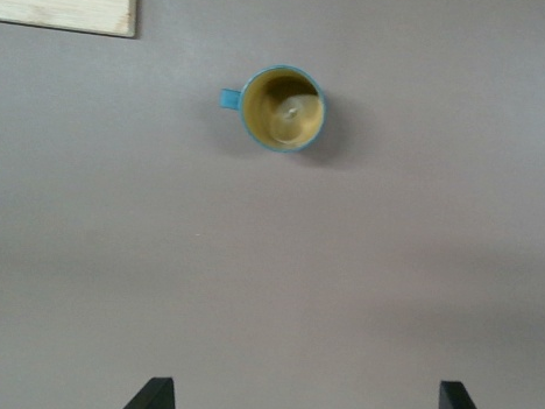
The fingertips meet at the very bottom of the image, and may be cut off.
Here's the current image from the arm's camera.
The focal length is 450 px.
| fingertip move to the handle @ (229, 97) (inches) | left by 4 / up by 6 / forward by 12 |
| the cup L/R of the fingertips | left |
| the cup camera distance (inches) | 21 |
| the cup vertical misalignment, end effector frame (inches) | up by 6 |
